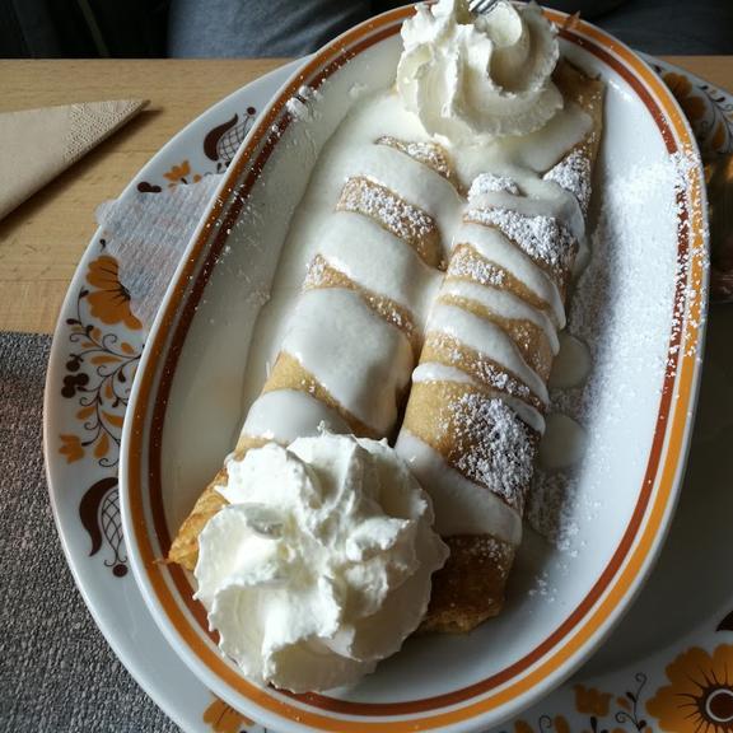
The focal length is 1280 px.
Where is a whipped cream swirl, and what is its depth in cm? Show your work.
Location: (317, 560)
Endpoints: (261, 680), (373, 440)
Size in pixels = √((373 − 261)² + (680 − 440)²) = 265 px
Actual size ≈ 6.7 cm
Depth = focal length × actual size / size in pixels = 1280 × 6.7 / 265 = 32.4 cm
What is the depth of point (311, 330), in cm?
37.7
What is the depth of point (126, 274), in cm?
42.6
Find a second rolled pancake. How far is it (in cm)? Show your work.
Location: (495, 364)
Endpoints: (442, 628), (560, 62)
Size in pixels = √((560 − 442)² + (628 − 62)²) = 578 px
Actual size ≈ 17.0 cm
Depth = focal length × actual size / size in pixels = 1280 × 17.0 / 578 = 37.6 cm
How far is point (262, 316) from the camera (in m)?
0.407
